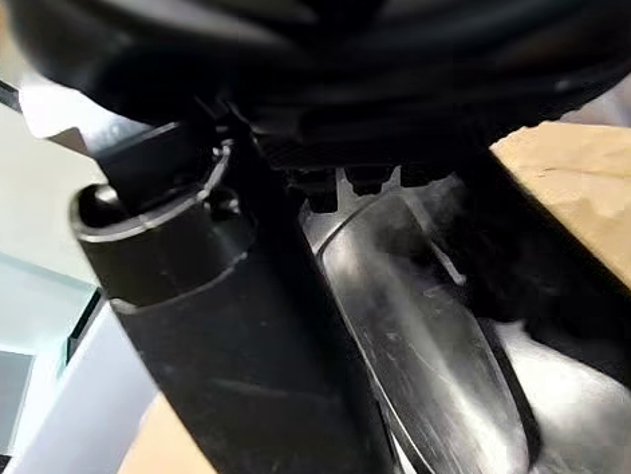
### Which one is farther, camera-wise: the spot at <365, 406> or the spot at <82, 6>? Return JSON.
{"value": "spot at <365, 406>"}

### distance camera the spot at <228, 214>
(Unit: mm) Return JSON.
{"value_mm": 58}

### Estimate the distance from the camera to the spot at <156, 338>. (Unit: mm) Return JSON.
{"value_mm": 62}

### Could you work out the distance between the spot at <228, 214> and the spot at <54, 82>? (Unit: mm) Return JSON.
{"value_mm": 29}

### Is distance camera to the spot at <148, 257> smaller than 30 millimeters? Return JSON.
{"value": false}

### Need depth of the spot at <54, 82> from the camera. (Unit: mm) Return JSON.
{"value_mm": 58}

